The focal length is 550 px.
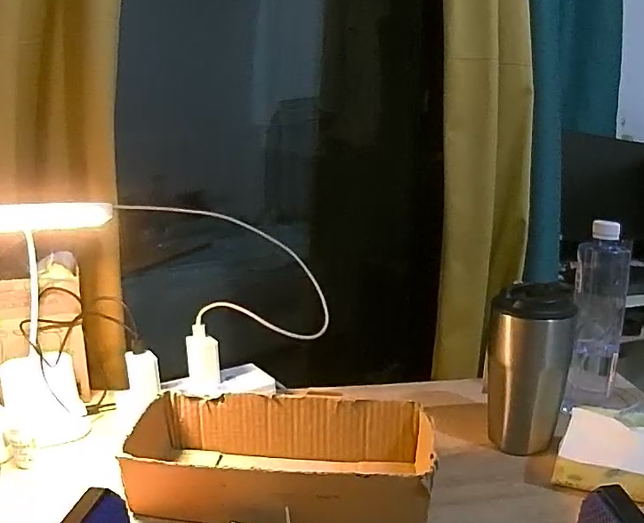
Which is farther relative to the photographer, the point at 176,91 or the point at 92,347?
the point at 176,91

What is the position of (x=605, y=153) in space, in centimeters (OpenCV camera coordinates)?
(86.1, -35.6, 150.9)

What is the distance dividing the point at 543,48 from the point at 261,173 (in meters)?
0.677

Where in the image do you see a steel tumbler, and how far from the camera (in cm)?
(526, 366), 49.6 cm

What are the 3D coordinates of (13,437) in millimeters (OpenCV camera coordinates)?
(-321, 170, 479)

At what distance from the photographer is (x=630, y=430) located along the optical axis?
1.409 ft

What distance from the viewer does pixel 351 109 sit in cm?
118.4

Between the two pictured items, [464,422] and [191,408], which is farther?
[464,422]

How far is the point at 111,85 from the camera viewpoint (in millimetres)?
682

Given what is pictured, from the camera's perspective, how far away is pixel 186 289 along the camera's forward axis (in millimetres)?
1024

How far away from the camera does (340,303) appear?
120.8 cm

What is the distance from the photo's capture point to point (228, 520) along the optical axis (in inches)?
16.37

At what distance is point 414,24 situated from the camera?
1.219 meters

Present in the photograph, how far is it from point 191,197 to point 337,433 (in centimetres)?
63.1

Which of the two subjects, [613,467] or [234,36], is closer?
[613,467]

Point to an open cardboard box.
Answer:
(277, 459)

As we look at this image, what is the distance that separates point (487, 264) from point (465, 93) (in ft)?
1.164

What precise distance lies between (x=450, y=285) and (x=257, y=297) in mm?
395

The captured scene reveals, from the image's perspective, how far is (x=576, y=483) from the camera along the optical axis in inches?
17.32
